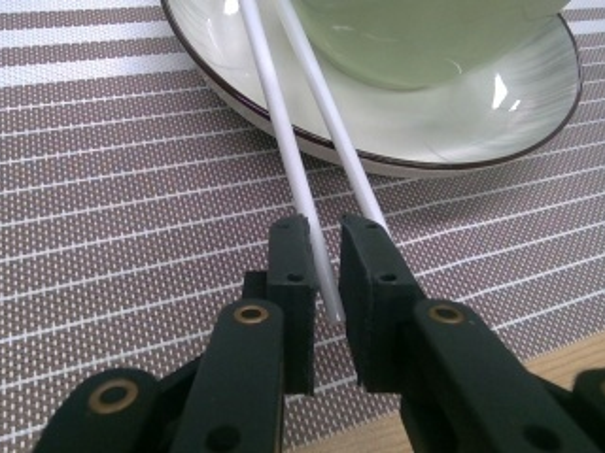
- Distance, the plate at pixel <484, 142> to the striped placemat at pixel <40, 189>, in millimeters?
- approx. 168 millimeters
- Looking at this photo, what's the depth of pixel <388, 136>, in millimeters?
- approx. 168 millimeters
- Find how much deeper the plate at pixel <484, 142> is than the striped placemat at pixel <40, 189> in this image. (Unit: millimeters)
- approx. 34 millimeters
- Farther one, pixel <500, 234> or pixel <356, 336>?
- pixel <500, 234>
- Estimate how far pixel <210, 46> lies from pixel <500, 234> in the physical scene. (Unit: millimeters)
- approx. 140 millimeters
